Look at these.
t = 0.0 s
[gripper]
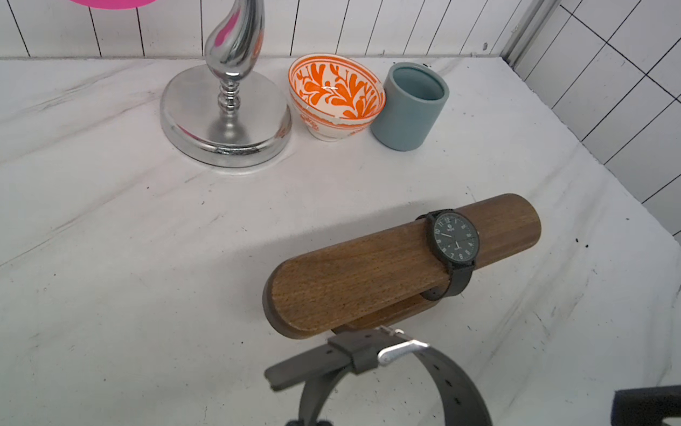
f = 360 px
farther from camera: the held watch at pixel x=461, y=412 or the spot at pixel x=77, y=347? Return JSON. {"answer": "spot at pixel x=77, y=347"}
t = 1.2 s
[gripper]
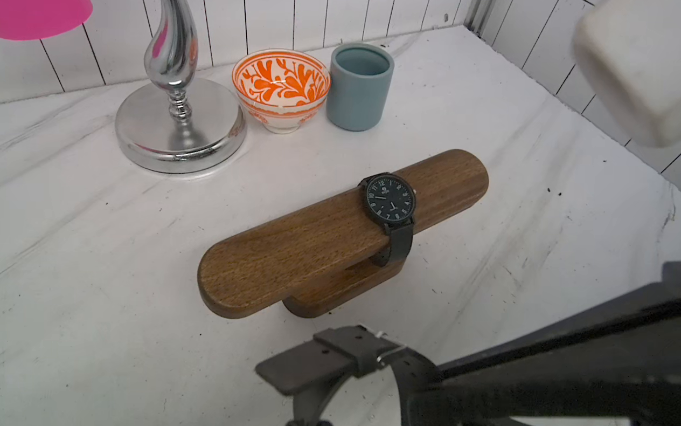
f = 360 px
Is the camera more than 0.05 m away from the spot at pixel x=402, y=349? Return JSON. {"answer": true}
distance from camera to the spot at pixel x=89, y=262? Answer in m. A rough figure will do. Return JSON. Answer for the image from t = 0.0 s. {"answer_m": 0.27}
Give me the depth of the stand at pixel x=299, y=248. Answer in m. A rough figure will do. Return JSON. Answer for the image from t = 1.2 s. {"answer_m": 0.25}
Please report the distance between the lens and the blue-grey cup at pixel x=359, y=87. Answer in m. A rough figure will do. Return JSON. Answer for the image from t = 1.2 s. {"answer_m": 0.42}
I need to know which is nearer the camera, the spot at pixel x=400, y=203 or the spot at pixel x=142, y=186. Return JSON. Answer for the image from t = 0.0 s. {"answer": "spot at pixel x=142, y=186"}
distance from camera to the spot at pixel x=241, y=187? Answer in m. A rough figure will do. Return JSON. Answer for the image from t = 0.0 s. {"answer_m": 0.36}
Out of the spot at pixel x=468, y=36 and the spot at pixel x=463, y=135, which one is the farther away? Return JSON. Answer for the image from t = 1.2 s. {"answer": "spot at pixel x=468, y=36"}
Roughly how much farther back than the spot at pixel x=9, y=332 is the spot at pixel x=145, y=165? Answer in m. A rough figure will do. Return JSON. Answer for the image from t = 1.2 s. {"answer_m": 0.12}
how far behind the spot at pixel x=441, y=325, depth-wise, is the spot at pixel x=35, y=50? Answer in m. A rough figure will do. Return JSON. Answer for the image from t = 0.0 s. {"answer_m": 0.07}
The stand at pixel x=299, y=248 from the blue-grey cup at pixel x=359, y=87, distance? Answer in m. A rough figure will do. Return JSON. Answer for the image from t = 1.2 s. {"answer_m": 0.24}
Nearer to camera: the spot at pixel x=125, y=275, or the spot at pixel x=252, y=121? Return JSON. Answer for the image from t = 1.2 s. {"answer": "spot at pixel x=125, y=275"}
